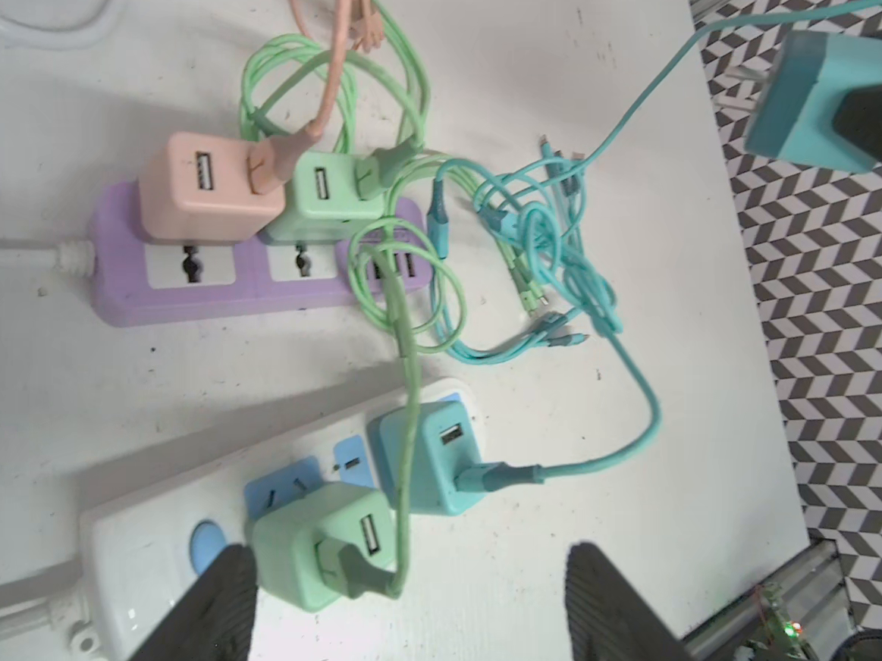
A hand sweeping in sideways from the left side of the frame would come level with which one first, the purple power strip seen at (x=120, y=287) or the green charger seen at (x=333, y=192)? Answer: The purple power strip.
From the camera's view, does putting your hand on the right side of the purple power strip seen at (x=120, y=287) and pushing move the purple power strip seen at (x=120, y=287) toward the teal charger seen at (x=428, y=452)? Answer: No.
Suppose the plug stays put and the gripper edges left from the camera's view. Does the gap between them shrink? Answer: No.
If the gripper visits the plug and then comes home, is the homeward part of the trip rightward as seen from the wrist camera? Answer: No.
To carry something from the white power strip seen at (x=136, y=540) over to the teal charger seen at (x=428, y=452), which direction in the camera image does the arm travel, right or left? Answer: Right.
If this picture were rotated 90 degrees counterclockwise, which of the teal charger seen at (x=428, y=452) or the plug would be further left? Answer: The plug.
